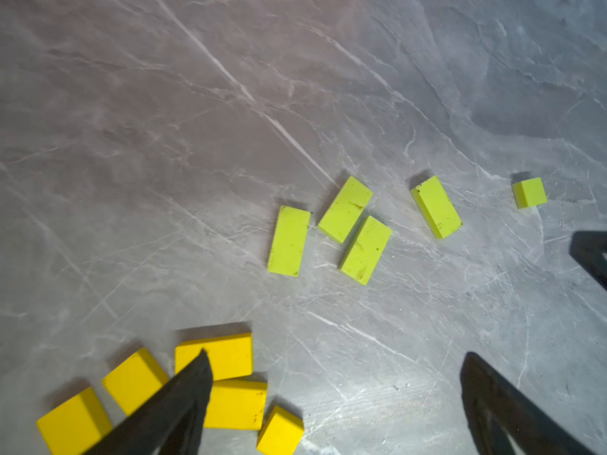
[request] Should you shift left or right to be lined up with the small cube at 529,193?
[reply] right
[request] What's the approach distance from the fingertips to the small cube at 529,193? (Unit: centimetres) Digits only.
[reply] 22.3
